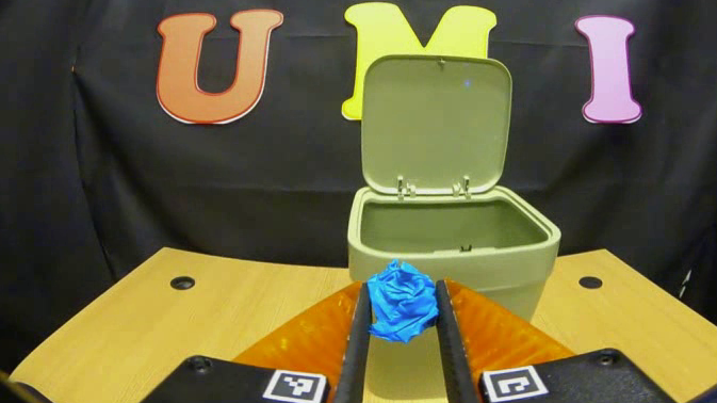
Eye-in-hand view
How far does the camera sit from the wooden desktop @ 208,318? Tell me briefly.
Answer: The wooden desktop @ 208,318 lies at roughly 54.9 cm from the camera.
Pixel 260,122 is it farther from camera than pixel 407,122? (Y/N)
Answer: Y
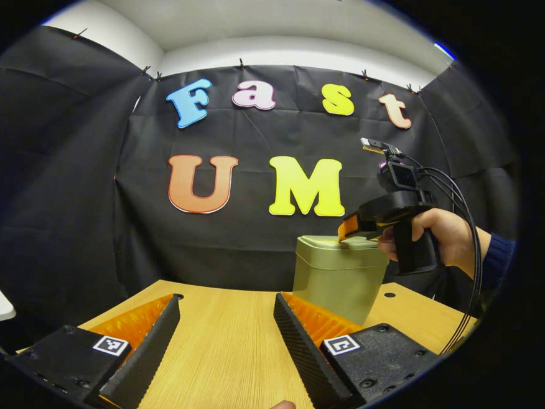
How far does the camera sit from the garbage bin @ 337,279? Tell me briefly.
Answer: The garbage bin @ 337,279 lies at roughly 35.8 cm from the camera.
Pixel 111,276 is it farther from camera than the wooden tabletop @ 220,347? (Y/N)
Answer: Y
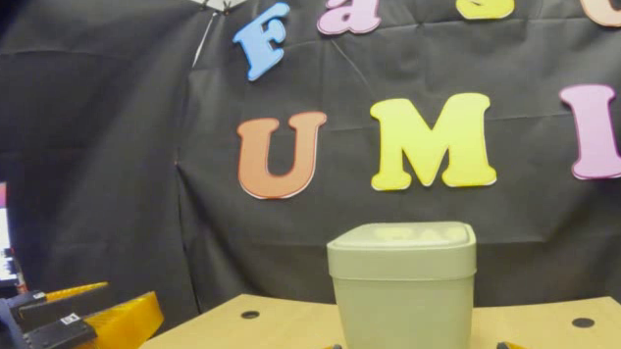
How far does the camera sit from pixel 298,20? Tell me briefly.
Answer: Pixel 298,20 lies at roughly 108.0 cm from the camera.
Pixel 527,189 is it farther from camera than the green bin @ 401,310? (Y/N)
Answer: Y
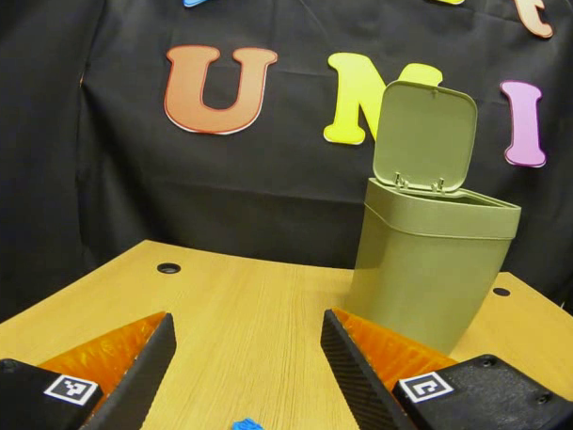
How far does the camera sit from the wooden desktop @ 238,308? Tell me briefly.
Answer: The wooden desktop @ 238,308 lies at roughly 49.9 cm from the camera.
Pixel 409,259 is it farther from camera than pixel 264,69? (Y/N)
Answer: N
